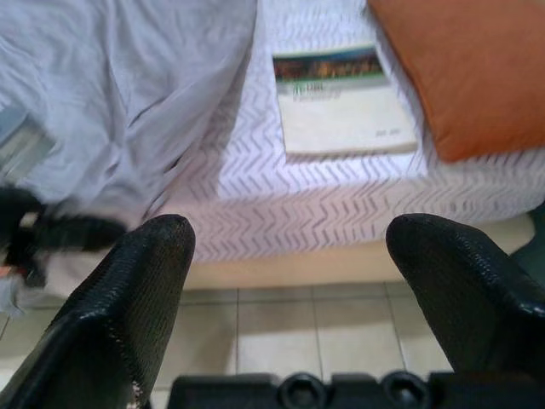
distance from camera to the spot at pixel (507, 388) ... 0.050 m.
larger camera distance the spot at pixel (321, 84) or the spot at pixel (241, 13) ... The spot at pixel (241, 13).
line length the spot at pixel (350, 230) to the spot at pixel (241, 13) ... 0.526 m.
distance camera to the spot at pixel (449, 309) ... 0.076 m.
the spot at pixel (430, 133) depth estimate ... 0.525 m.
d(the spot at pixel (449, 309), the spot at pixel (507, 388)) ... 0.027 m.
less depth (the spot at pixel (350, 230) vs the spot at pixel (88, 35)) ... The spot at pixel (350, 230).
